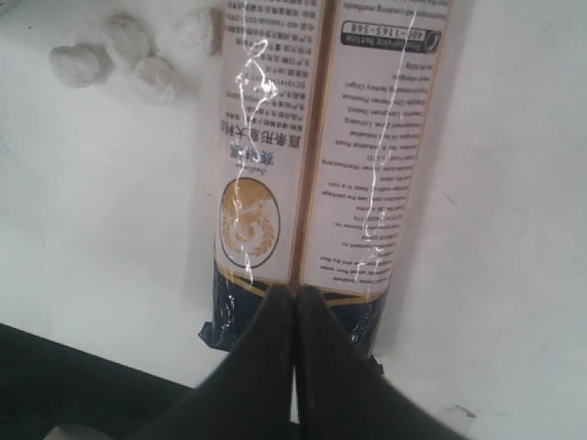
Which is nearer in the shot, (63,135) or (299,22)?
(299,22)

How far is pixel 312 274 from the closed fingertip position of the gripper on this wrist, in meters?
0.085

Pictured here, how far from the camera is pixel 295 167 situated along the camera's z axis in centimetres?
18.8

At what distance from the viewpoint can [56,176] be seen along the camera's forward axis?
9.60 inches

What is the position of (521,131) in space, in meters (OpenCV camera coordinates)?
(0.099, -0.030, 0.198)

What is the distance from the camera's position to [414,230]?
8.79 inches

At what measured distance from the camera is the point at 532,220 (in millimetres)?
212

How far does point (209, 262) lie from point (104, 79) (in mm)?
107

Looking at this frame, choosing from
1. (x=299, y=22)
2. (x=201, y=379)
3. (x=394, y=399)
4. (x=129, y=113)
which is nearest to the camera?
(x=394, y=399)

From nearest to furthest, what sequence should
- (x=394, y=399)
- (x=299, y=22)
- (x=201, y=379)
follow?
(x=394, y=399)
(x=299, y=22)
(x=201, y=379)

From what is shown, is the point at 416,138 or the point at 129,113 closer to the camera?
the point at 416,138

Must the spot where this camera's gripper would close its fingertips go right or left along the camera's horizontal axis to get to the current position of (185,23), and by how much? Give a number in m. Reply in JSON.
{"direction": "left", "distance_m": 0.044}

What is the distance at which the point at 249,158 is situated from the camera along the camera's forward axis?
0.629 ft

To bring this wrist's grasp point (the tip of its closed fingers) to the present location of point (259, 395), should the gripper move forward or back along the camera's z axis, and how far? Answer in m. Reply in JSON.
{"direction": "back", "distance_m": 0.050}

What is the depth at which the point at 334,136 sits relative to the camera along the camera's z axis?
180 millimetres

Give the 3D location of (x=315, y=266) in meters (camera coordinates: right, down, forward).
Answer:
(0.011, 0.029, 0.202)

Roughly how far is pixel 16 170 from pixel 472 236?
0.240 m

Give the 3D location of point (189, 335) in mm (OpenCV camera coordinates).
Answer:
(-62, 81, 272)

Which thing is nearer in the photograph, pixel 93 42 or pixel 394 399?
pixel 394 399

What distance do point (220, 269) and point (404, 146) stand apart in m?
0.102

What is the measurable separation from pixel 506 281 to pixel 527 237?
0.025m

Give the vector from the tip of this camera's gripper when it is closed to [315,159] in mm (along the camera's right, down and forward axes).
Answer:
(10, -49, 65)

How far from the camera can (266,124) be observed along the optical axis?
0.185 meters

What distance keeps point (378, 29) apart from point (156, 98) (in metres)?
0.101

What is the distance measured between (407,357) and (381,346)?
16 millimetres

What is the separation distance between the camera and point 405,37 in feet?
0.546

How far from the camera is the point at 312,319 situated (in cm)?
9.7
